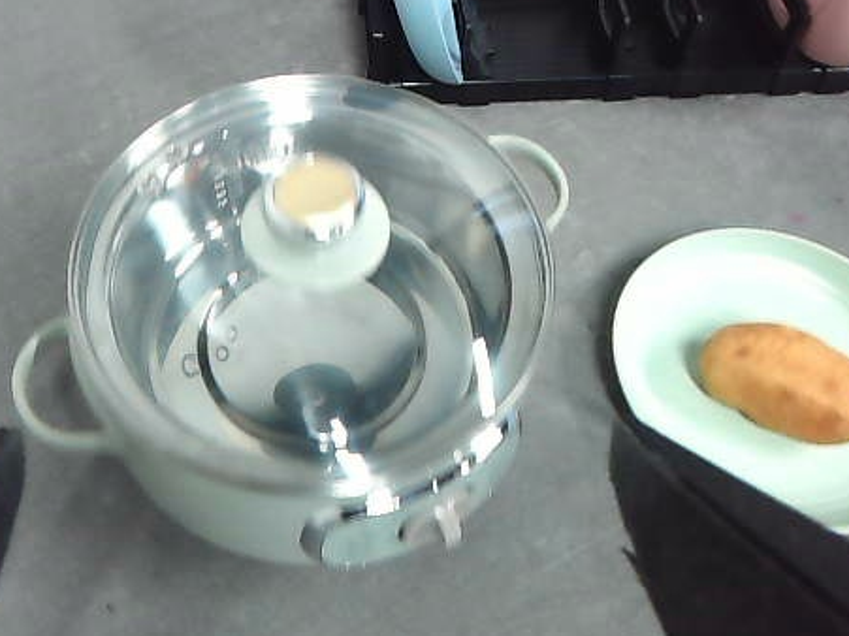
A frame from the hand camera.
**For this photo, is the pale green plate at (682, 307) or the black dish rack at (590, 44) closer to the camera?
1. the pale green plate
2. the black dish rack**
1. the pale green plate

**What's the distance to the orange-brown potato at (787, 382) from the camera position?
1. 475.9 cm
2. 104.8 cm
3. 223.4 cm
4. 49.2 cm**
4. 49.2 cm

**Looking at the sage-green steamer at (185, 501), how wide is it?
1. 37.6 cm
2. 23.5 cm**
2. 23.5 cm

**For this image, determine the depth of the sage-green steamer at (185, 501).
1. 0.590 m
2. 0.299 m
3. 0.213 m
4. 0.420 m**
4. 0.420 m

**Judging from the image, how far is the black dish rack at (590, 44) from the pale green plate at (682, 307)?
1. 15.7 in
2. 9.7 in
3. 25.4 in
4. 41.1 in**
2. 9.7 in

